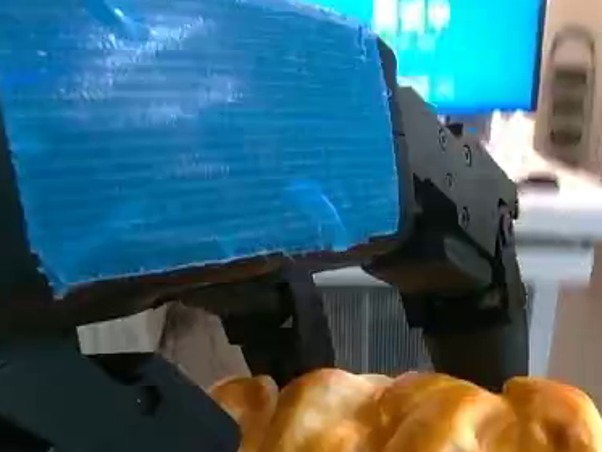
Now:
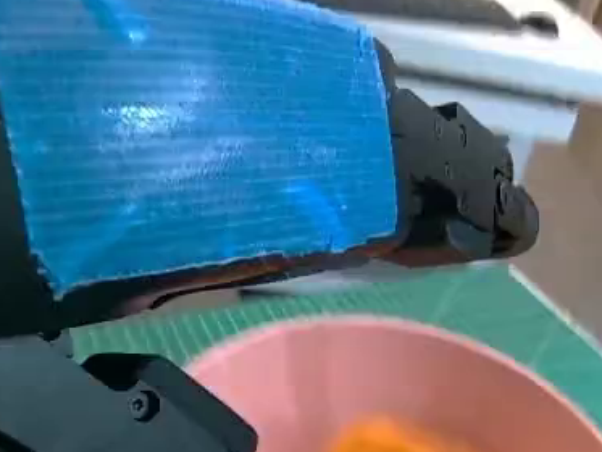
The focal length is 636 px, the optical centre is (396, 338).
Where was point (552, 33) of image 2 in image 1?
[554, 188]
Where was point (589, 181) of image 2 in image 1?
out of view
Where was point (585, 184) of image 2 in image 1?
out of view
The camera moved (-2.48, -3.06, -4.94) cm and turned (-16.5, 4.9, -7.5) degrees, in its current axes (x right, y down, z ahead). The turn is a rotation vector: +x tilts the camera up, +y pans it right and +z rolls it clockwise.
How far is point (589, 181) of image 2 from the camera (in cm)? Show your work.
Match in image 1: out of view, so can't triangulate
Estimated depth ≈ 295.1 cm
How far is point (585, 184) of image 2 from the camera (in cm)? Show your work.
Match in image 1: out of view, so can't triangulate
Estimated depth ≈ 290.5 cm
